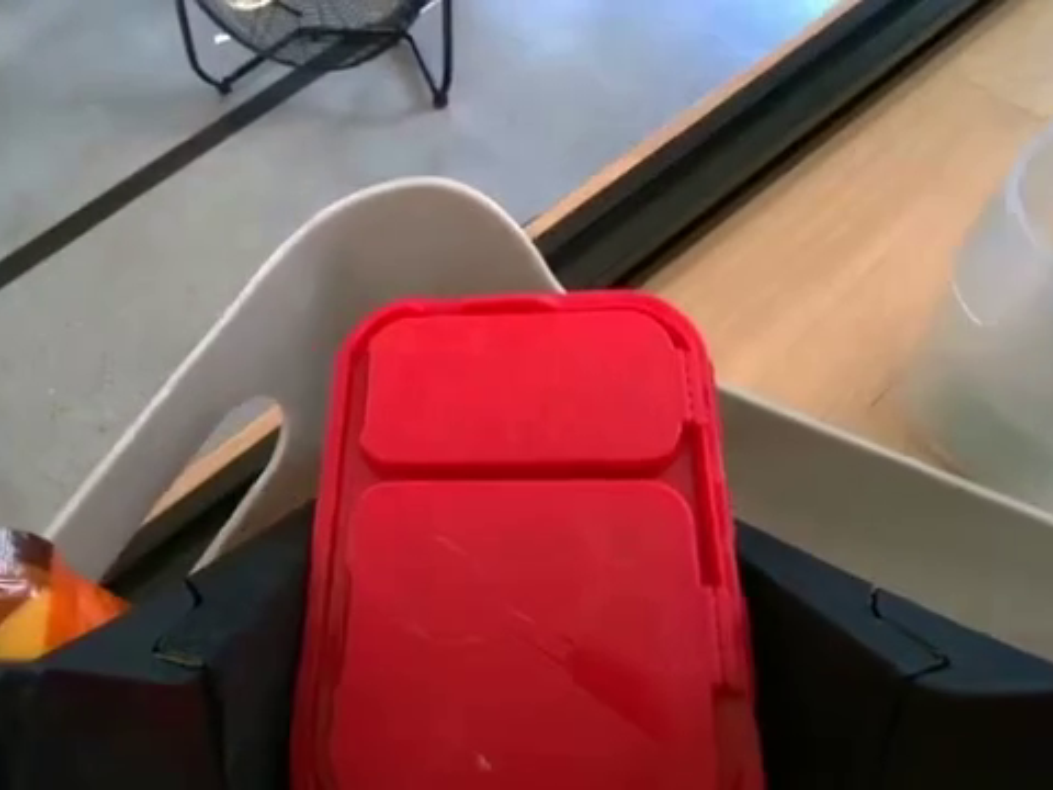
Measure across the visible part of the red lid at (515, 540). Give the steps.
Physical size ≈ 4.5 cm
Edge pixels: (314, 540), (731, 540)
Apparent size = 731 − 314 = 417 px
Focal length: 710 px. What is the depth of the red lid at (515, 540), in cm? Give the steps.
Distance from the camera = focal length × physical size ÷ apparent size = 710 × 4.5 ÷ 417 = 7.7 cm
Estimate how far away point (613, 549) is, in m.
0.07
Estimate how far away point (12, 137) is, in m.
1.59
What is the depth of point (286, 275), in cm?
10.3
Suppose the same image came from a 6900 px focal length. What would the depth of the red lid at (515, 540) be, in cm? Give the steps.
Distance from the camera = focal length × physical size ÷ apparent size = 6900 × 4.5 ÷ 417 = 74.5 cm
